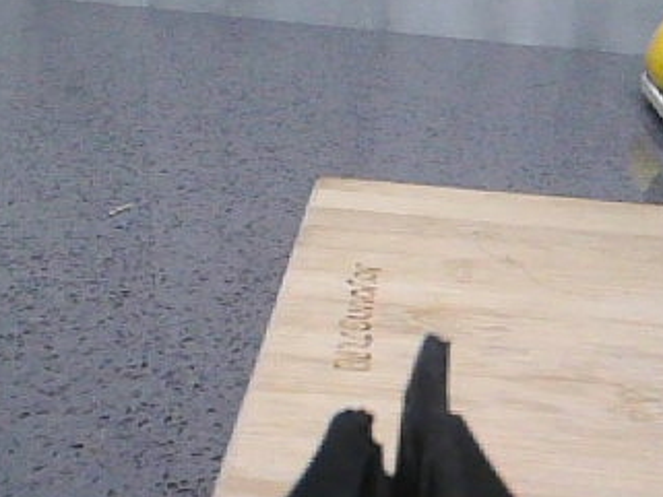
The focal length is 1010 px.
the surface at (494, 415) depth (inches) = 10
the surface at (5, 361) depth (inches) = 12
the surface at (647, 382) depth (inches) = 11
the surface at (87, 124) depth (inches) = 20
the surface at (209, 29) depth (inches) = 29
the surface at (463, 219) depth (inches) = 15
